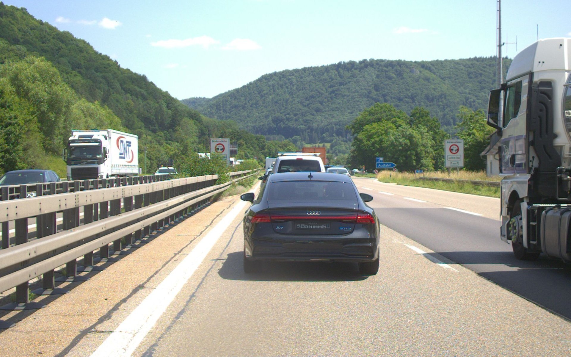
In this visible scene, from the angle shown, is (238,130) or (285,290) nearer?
(285,290)

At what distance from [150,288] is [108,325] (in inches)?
117

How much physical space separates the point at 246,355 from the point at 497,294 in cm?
501

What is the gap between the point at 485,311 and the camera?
10.9 m

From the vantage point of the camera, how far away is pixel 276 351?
327 inches

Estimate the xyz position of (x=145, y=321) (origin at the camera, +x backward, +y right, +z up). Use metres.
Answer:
(-9.94, -1.34, -1.42)

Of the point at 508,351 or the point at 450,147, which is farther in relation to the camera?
the point at 450,147

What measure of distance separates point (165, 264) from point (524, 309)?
6257 mm

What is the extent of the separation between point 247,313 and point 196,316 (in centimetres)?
59

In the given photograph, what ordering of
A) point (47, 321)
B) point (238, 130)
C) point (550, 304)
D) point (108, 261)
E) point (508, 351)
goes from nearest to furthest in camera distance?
point (508, 351)
point (47, 321)
point (550, 304)
point (108, 261)
point (238, 130)

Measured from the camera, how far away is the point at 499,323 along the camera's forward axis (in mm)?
9861

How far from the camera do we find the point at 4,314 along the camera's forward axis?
10.3 meters

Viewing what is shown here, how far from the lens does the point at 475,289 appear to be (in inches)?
503

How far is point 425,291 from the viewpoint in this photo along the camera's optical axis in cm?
1247

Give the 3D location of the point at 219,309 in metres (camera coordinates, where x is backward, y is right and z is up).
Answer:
(-10.72, -0.68, -1.41)

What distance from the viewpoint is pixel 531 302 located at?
11.6 m

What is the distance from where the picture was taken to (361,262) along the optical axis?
1301 cm

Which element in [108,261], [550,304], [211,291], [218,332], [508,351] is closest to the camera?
[508,351]

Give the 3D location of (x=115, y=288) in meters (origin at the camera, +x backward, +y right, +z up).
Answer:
(-12.45, -2.05, -1.38)

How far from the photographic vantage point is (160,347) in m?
8.57

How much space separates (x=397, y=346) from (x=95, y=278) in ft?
19.7

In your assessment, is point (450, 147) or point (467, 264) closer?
point (467, 264)

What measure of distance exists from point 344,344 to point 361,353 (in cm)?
46
